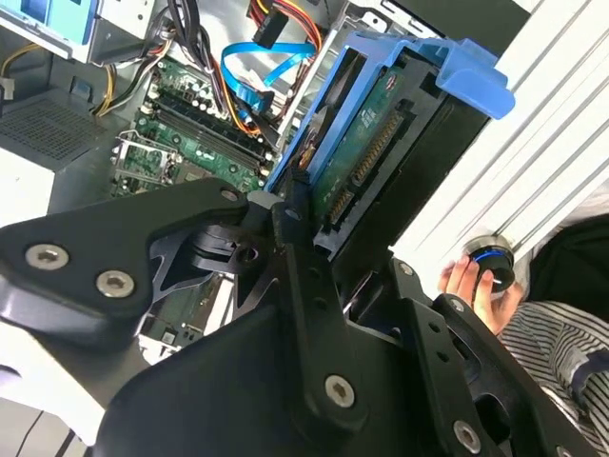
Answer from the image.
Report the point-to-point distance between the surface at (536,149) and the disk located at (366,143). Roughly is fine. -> 43 centimeters
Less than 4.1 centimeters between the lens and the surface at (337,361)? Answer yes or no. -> no
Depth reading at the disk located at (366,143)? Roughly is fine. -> 12 centimeters
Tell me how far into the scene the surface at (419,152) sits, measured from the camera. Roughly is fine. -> 11 centimeters
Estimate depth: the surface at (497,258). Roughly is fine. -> 49 centimeters
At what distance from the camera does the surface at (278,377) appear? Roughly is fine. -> 7 centimeters
